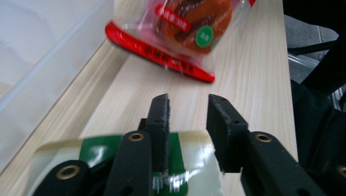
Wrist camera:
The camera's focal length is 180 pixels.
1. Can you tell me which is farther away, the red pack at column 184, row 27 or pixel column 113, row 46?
In this photo, of the red pack at column 184, row 27 and pixel column 113, row 46, the more distant one is pixel column 113, row 46.
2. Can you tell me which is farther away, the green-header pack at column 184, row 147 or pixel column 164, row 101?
In this photo, of the green-header pack at column 184, row 147 and pixel column 164, row 101, the more distant one is the green-header pack at column 184, row 147.
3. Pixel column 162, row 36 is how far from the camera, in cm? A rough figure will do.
Pixel column 162, row 36 is at a depth of 15 cm.
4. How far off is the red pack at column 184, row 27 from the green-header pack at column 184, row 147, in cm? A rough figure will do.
The Euclidean distance from the green-header pack at column 184, row 147 to the red pack at column 184, row 27 measures 9 cm.
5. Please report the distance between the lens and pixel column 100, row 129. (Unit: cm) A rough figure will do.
The distance from the camera to pixel column 100, row 129 is 14 cm.
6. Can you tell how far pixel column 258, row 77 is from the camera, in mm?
Pixel column 258, row 77 has a depth from the camera of 200 mm.
